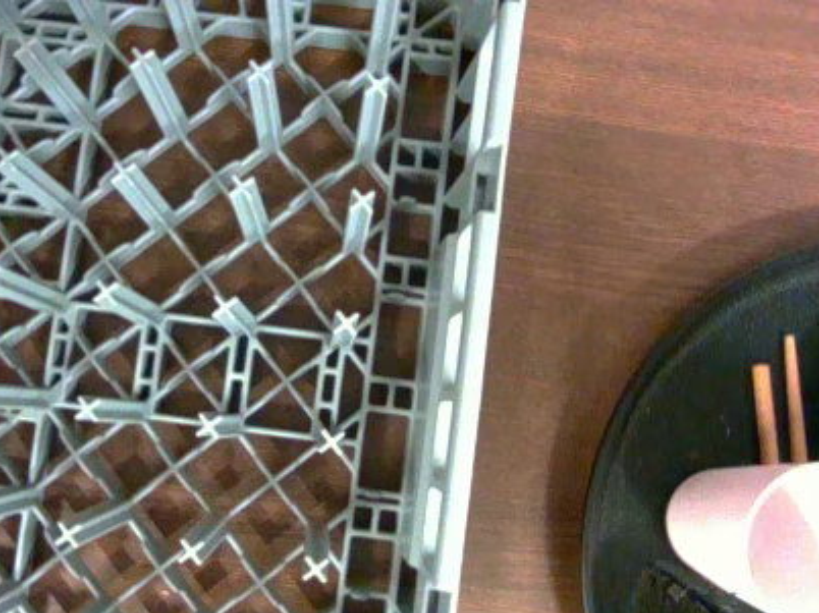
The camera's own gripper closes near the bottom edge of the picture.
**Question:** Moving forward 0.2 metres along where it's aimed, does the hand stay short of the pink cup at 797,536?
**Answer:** no

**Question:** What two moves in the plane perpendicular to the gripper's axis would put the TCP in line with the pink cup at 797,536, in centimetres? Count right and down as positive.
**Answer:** [+20.7, +11.7]

